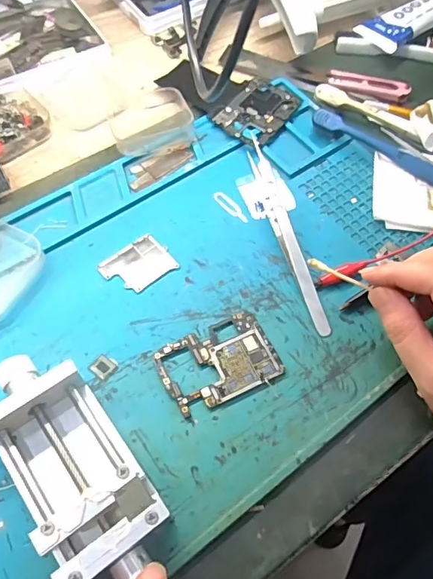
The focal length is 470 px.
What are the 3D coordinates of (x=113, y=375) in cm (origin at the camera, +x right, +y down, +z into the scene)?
(-6.2, 5.2, 28.2)

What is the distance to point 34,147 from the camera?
37.3 cm

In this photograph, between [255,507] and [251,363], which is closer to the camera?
[255,507]

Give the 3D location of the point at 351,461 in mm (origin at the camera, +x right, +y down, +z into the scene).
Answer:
(76, 97, 262)

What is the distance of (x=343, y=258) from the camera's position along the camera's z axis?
324mm

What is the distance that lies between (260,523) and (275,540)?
0.011 m

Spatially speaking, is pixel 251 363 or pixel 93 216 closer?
pixel 251 363

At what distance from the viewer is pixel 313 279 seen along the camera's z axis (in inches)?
12.27

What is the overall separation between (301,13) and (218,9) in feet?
0.240

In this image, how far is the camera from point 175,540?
0.782 feet

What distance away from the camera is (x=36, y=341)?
290 millimetres

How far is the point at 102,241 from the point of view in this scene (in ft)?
1.072

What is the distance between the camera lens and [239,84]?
0.403 meters

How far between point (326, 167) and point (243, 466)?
0.762ft

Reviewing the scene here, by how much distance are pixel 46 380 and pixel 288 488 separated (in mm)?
143

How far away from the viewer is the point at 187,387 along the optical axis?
27.8 centimetres

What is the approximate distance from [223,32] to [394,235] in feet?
0.856

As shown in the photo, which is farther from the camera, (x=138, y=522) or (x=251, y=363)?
(x=251, y=363)

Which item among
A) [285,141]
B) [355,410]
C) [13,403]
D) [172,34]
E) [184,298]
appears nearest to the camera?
[13,403]

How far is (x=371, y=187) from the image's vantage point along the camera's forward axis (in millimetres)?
354

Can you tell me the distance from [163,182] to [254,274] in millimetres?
101

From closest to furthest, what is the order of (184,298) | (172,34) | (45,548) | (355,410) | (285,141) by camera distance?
(45,548), (355,410), (184,298), (285,141), (172,34)

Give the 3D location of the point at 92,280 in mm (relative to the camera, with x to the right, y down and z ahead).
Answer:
(-82, -6, 312)
